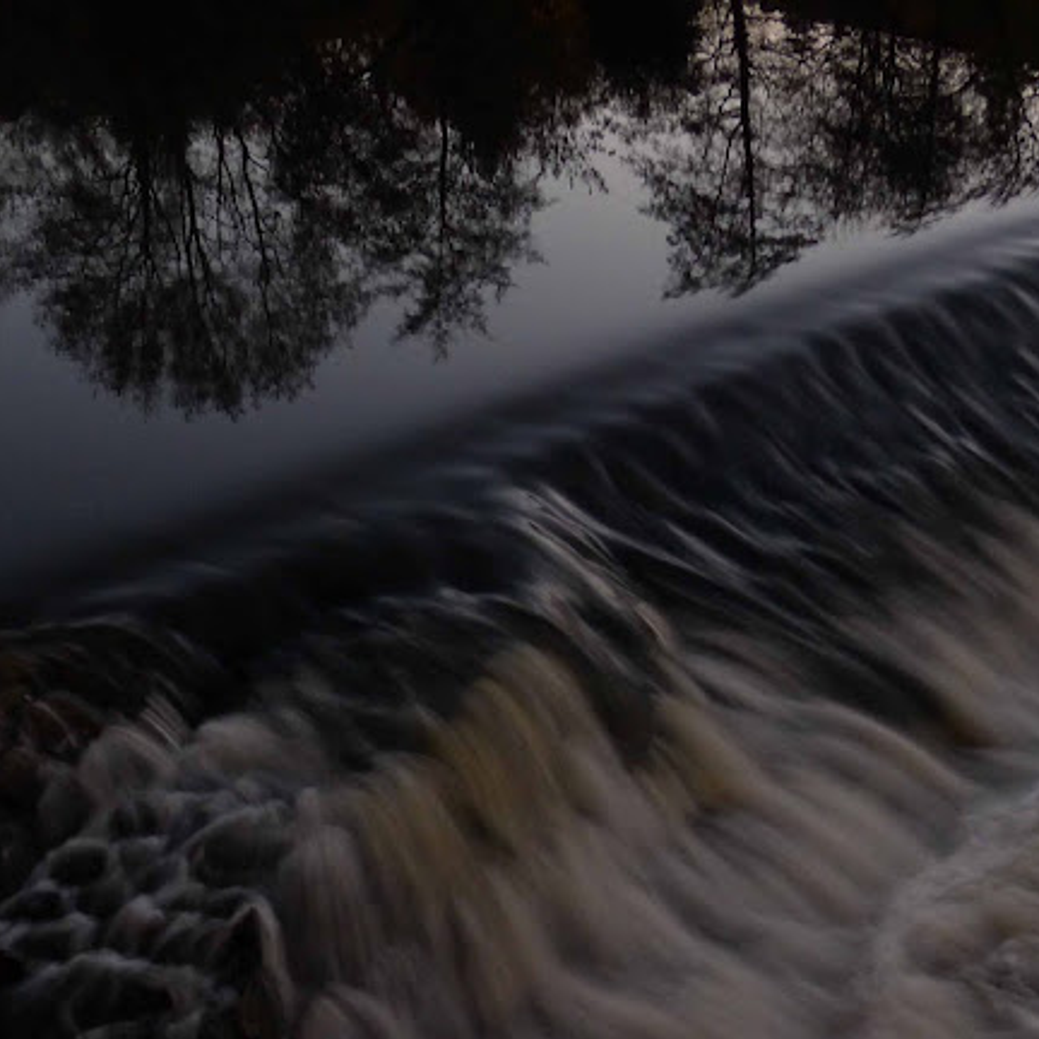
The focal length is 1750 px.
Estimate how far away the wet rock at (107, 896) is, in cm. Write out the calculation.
Opposite edges: (83, 910), (128, 886)
True span ≈ 10.1 cm
Span in the image = sqrt((128 - 83)^2 + (910 - 886)^2) = 51 px
Depth = focal length * true span / span in the image = 1750 * 10.1 / 51 = 346.6 cm
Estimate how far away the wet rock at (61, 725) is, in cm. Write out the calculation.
Opposite edges: (28, 719), (101, 719)
True span ≈ 15.5 cm
Span in the image = 101 - 28 = 73 px
Depth = focal length * true span / span in the image = 1750 * 15.5 / 73 = 371.6 cm
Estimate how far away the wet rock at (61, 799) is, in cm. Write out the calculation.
Opposite edges: (58, 766), (58, 843)
True span ≈ 15.5 cm
Span in the image = 843 - 766 = 77 px
Depth = focal length * true span / span in the image = 1750 * 15.5 / 77 = 352.3 cm
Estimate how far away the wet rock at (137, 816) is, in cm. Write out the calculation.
Opposite edges: (108, 816), (166, 815)
True span ≈ 11.9 cm
Span in the image = sqrt((166 - 108)^2 + (816 - 815)^2) = 58 px
Depth = focal length * true span / span in the image = 1750 * 11.9 / 58 = 359.1 cm
